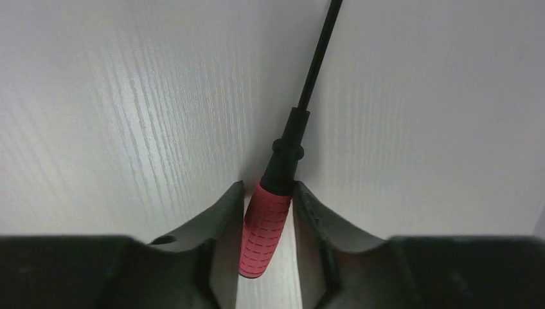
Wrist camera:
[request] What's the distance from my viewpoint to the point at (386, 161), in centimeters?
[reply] The depth is 15 cm.
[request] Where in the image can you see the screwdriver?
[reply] (265, 232)
